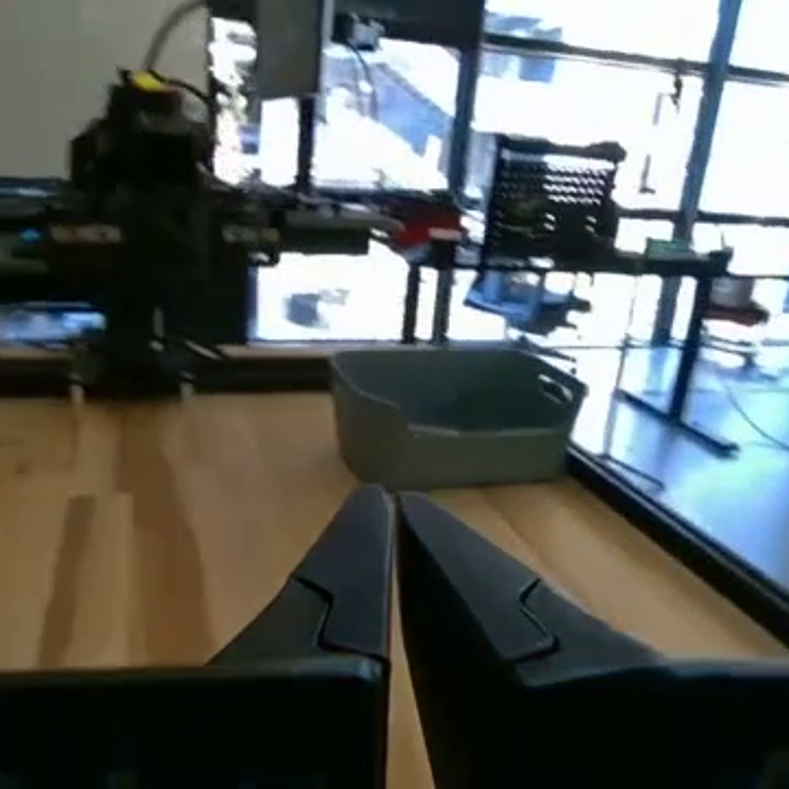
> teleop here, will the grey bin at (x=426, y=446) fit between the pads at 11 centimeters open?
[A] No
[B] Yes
[A] No
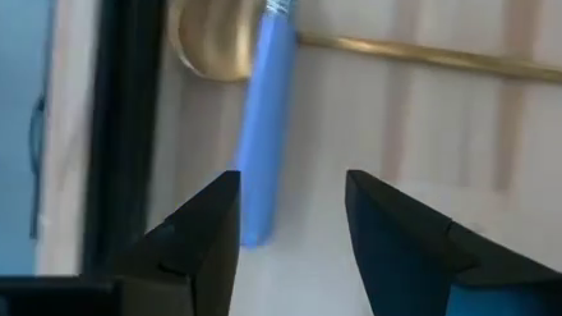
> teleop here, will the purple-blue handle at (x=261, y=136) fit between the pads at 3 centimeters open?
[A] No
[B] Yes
[B] Yes
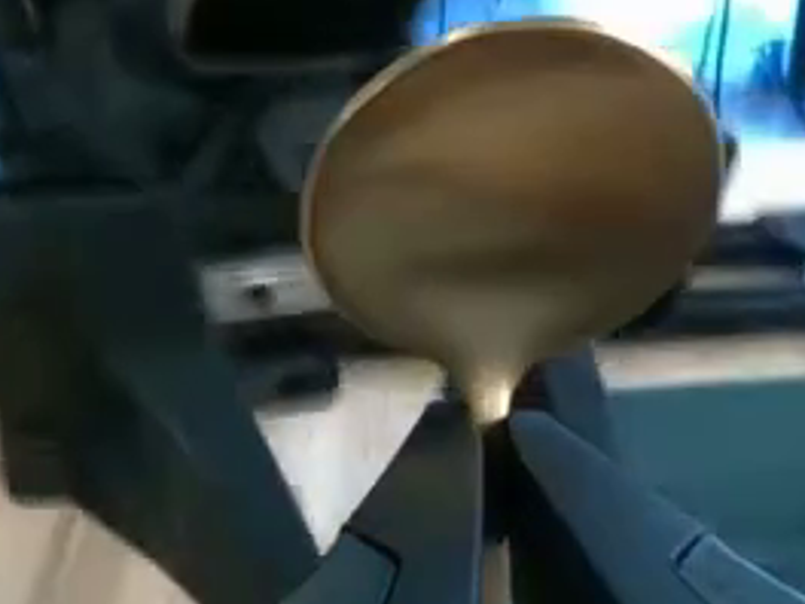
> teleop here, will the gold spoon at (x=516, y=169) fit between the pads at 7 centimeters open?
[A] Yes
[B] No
[A] Yes
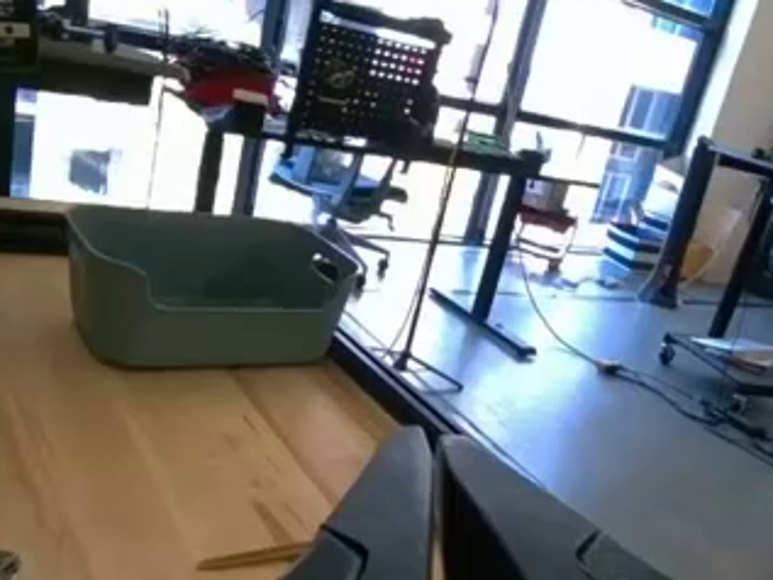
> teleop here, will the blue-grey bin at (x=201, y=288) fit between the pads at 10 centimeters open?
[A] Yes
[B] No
[B] No
